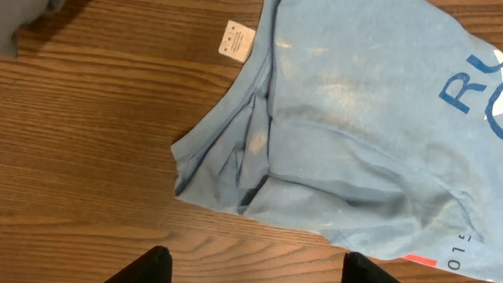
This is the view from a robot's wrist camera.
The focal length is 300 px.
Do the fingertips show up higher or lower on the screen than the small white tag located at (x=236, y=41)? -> lower
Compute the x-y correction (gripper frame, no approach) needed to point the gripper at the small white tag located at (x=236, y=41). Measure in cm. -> left: 1.8; up: 5.3
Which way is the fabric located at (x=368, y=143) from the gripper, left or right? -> right
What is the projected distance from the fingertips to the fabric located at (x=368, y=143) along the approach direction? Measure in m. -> 0.172
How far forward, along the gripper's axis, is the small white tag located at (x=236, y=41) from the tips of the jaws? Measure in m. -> 0.183
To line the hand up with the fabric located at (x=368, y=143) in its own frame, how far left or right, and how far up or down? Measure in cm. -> right: 9.8; down: 3.2
